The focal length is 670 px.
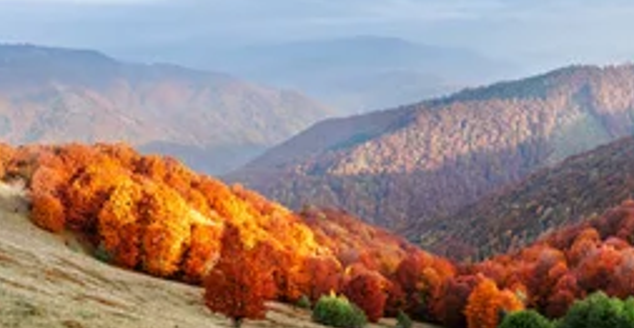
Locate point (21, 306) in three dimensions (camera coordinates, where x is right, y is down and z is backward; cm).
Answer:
(-1893, 899, -4163)

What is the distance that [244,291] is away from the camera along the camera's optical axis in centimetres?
7028

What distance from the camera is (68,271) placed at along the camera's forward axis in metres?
69.9

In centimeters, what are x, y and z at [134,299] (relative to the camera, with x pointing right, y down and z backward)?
(-1922, 1381, -6881)

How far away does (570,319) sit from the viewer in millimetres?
83999

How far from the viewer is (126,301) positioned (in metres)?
64.0

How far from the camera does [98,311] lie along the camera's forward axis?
4921 centimetres

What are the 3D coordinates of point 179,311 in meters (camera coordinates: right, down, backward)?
(-14.39, 14.88, -68.43)

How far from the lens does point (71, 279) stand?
66207 millimetres

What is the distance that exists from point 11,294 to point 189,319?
67.3 feet

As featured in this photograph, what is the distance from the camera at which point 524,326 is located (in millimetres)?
80980

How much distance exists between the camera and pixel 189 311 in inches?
2810
